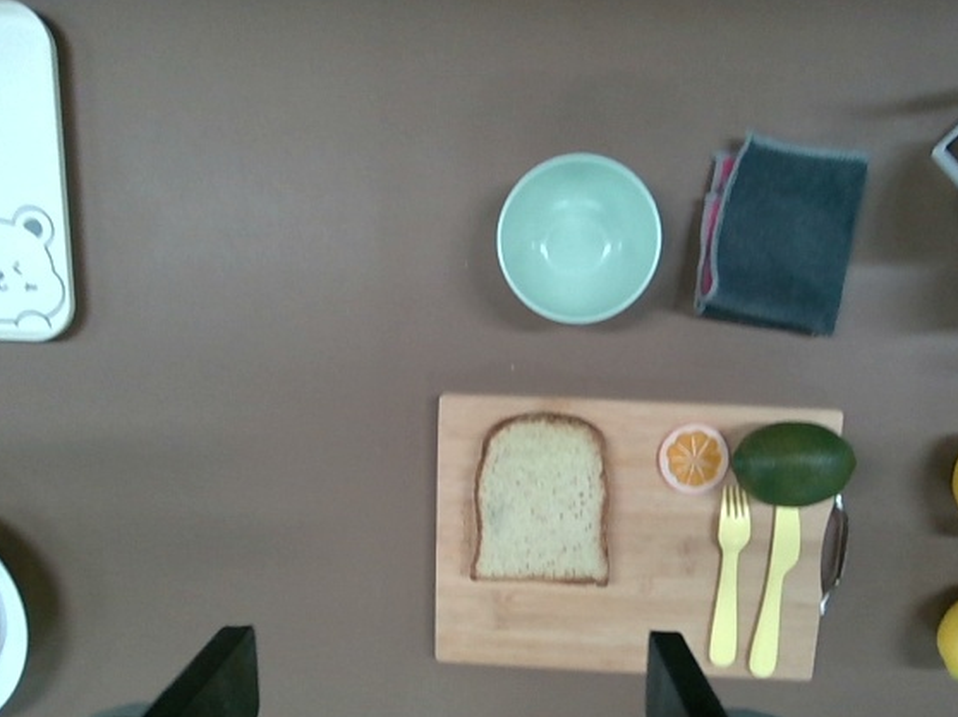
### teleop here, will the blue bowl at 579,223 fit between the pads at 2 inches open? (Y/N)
N.

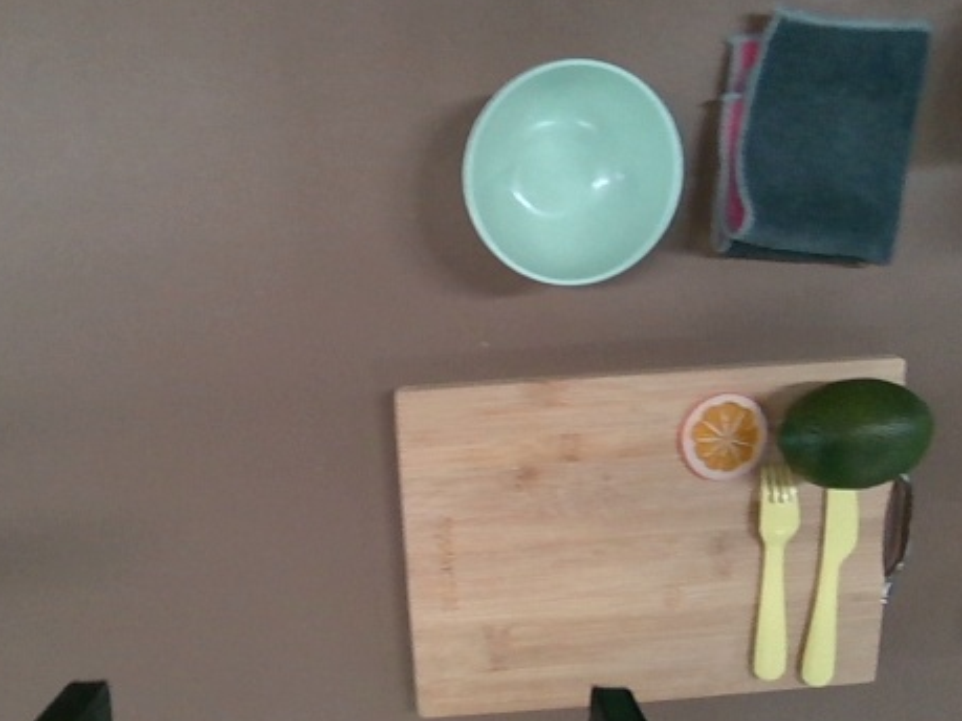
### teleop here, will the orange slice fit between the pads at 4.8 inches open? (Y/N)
Y.

